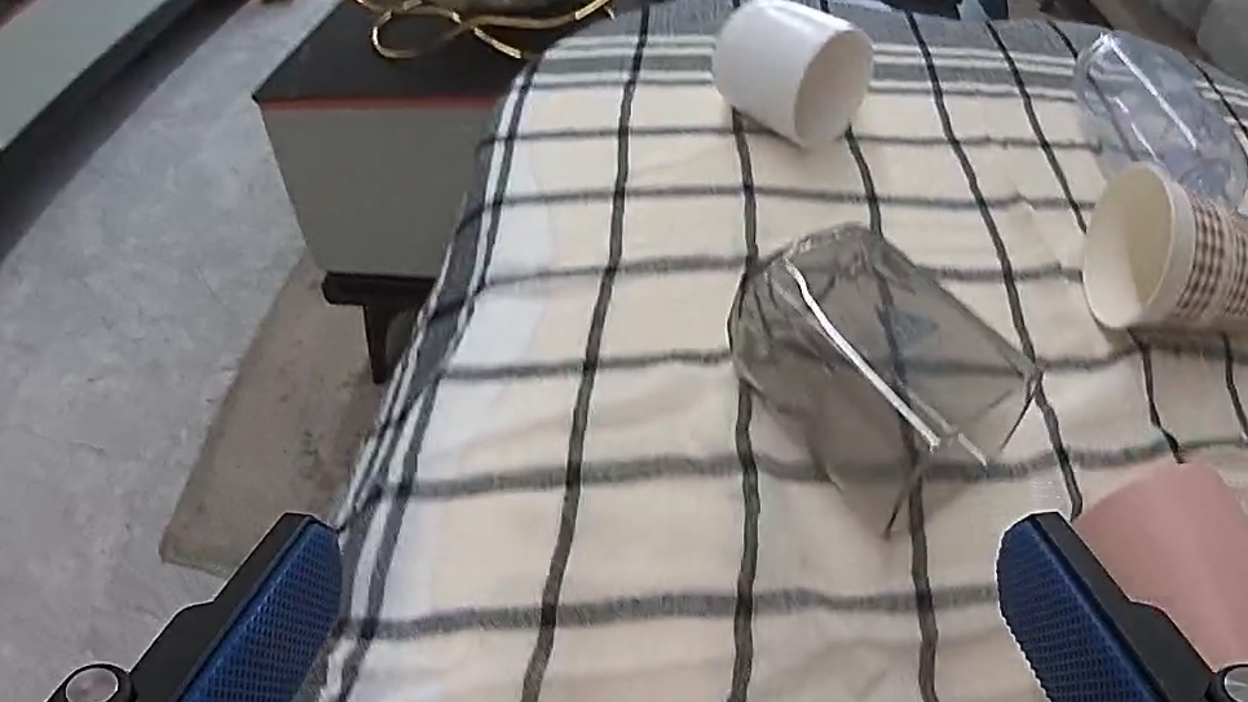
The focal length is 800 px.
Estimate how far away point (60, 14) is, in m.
1.109
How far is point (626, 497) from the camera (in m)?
0.261
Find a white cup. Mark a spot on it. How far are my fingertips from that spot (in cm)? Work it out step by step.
Where the fingertips would meet: at (668, 502), depth ≈ 13.1 cm
White cup: at (790, 67), depth ≈ 36.7 cm
Forward = object depth - fingertip depth = 36.7 - 13.1 = 23.6 cm
Right of the fingertips ≈ 5.8 cm
Down from the fingertips ≈ -14.4 cm
Straight-line distance = sqrt(forward^2 + right^2 + down^2) = sqrt(23.6^2 + 5.8^2 + (-14.4)^2) = 28.2 cm
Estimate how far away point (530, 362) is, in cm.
30.2
